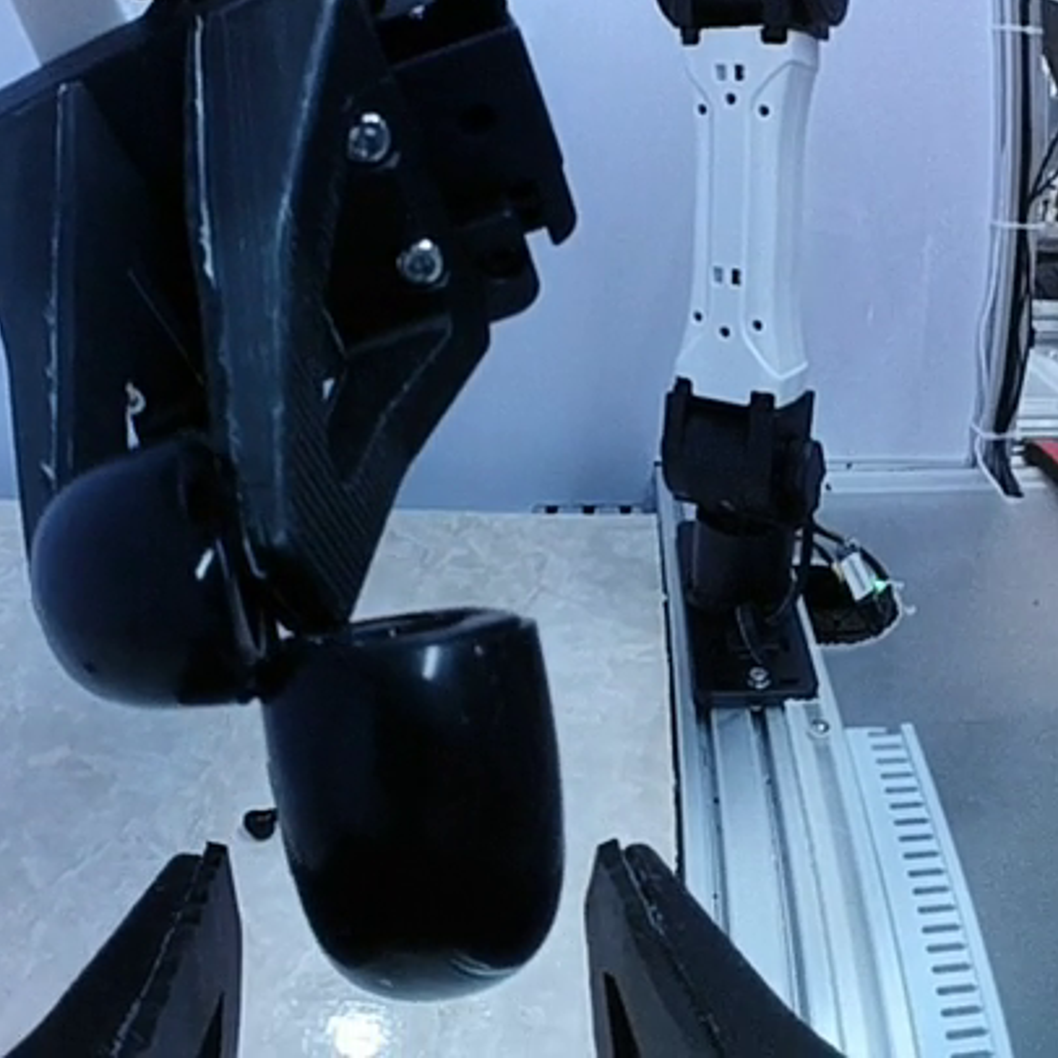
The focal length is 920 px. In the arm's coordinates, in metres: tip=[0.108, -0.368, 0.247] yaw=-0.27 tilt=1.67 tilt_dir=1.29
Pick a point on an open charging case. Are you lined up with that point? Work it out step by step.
Open charging case: at (423, 824)
Where the gripper would land if lowered straight down: (410, 889)
Offset right in the picture ≈ 0.004 m
Offset up in the picture ≈ -0.017 m, ignoring height (the point only appears above the landing spot because of the viewpoint)
Picture right, in the arm's axes = (cos(yaw), sin(yaw)) = (cos(-0.27), sin(-0.27)) = (0.964, -0.267)
Picture up, in the arm's axes = (-sin(yaw), cos(yaw)) = (0.267, 0.964)
Move = offset right × picture right + offset up × picture up = 0.004 × (0.964, -0.267) + (-0.017) × (0.267, 0.964) = (-0.001, -0.017) m
Target = tip + move = (0.108, -0.368) + (-0.001, -0.017) = (0.107, -0.385) m
Length of the move = √((-0.001)² + (-0.017)²) = 0.017 m
Lined up (within 0.02 m)? 0.017 < 0.02, so yes
